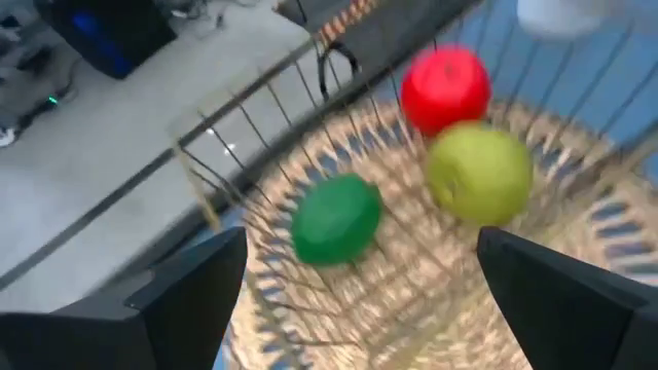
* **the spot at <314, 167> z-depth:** 36.1 centimeters.
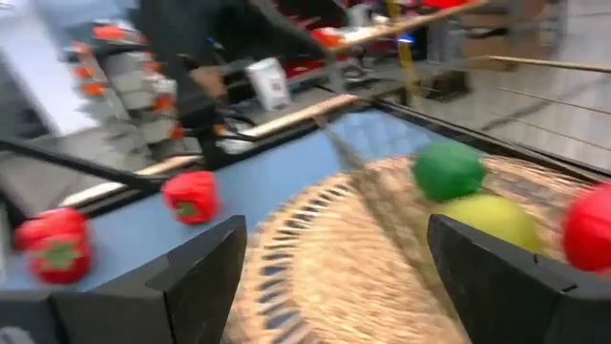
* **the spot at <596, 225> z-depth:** 19.8 centimeters.
